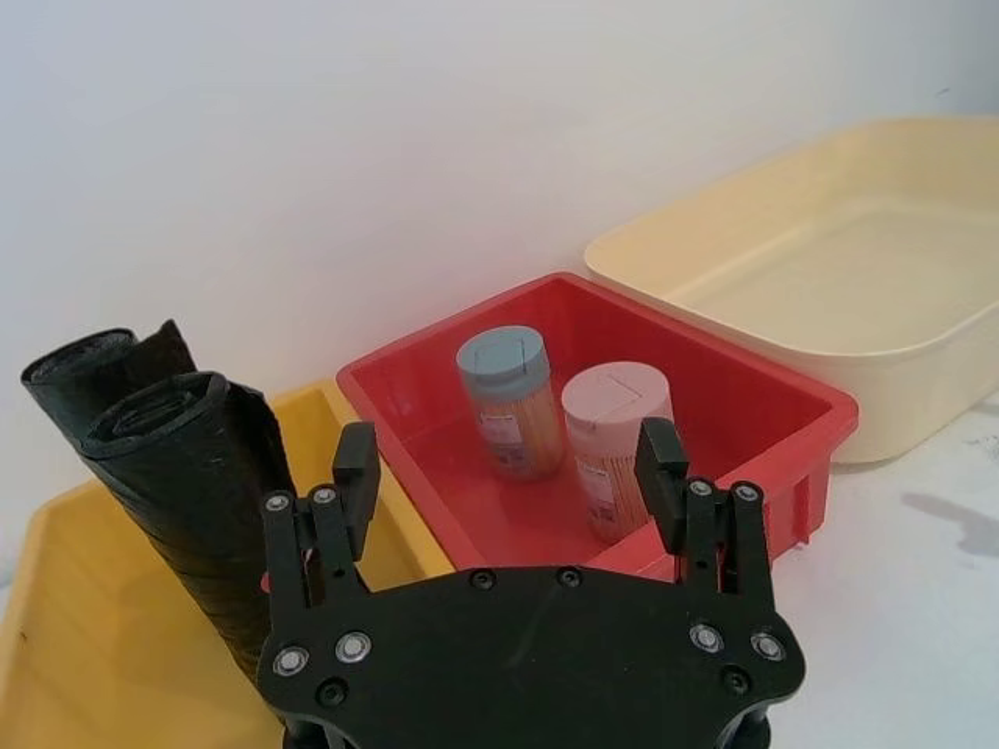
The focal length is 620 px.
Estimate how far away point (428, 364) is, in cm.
41.5
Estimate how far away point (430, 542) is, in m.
0.251
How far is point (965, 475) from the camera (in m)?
0.299
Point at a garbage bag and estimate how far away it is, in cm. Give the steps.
Location: (195, 484)
Edge pixels: (163, 556), (286, 464)
Size in the image = √((286 − 163)² + (556 − 464)²) = 154 px
Physical size ≈ 5.0 cm
Distance = focal length × physical size ÷ size in the image = 620 × 5.0 ÷ 154 = 20.1 cm
